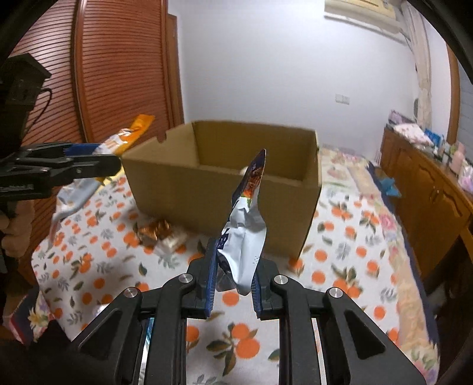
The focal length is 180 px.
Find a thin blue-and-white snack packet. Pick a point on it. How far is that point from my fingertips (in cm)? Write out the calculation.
Where the fingertips would meet: pixel (233, 246), depth ≈ 12.9 cm
Thin blue-and-white snack packet: pixel (240, 243), depth ≈ 9.9 cm
Forward = object depth − fingertip depth = 9.9 − 12.9 = -3.0 cm
Right of the fingertips ≈ 0.4 cm
Down from the fingertips ≈ -1.0 cm
Total distance = √(forward² + right² + down²) = √((-3.0)² + 0.4² + (-1.0)²) = 3.2 cm
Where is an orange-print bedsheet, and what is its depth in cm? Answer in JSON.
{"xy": [354, 250], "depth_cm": 23.1}
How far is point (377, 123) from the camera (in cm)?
145.0
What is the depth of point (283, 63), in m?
1.505
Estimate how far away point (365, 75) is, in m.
1.219
